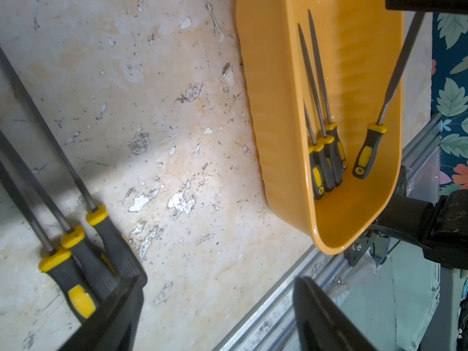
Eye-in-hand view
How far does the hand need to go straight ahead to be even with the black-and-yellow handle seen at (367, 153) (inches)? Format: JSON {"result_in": 6.4}
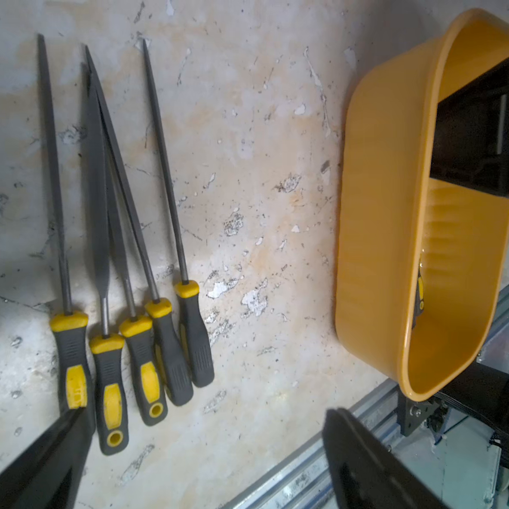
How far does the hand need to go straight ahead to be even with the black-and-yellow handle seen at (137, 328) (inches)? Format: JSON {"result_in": 2.3}
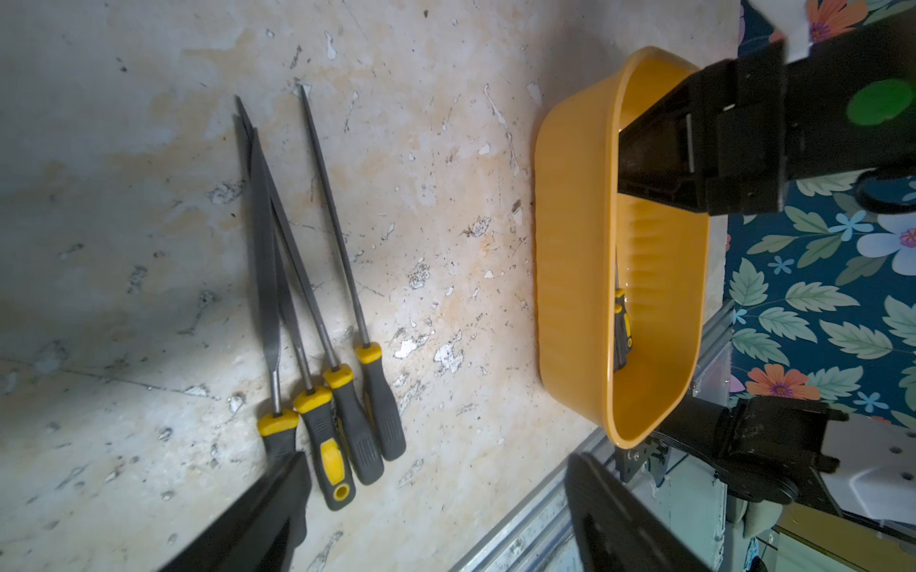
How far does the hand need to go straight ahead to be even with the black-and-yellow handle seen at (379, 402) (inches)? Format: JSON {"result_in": 2.4}
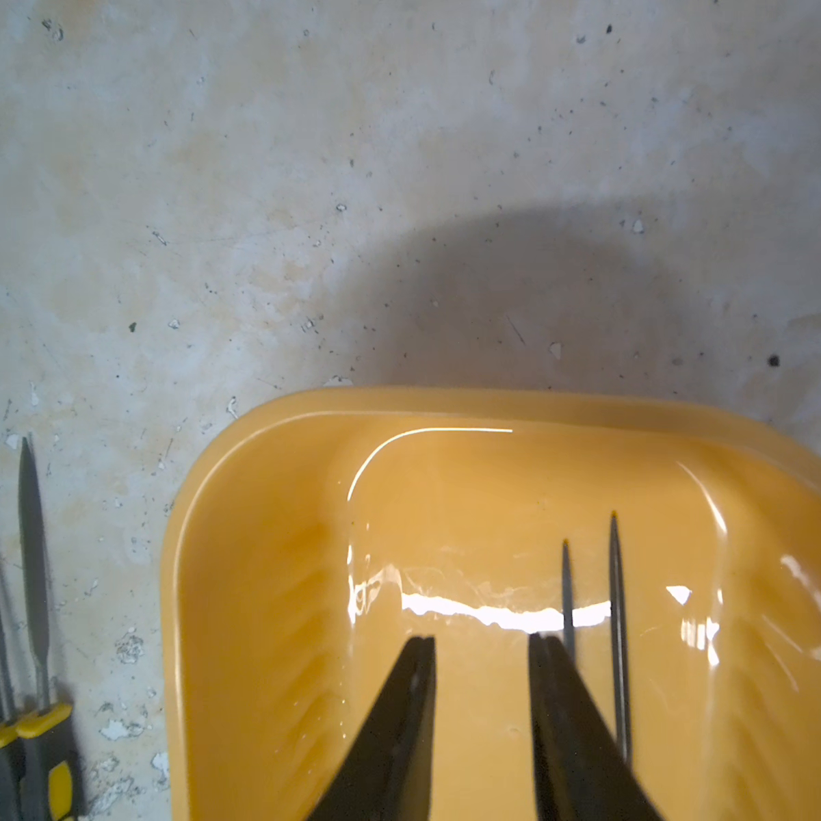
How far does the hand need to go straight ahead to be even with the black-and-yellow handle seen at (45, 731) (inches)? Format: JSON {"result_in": 2.3}
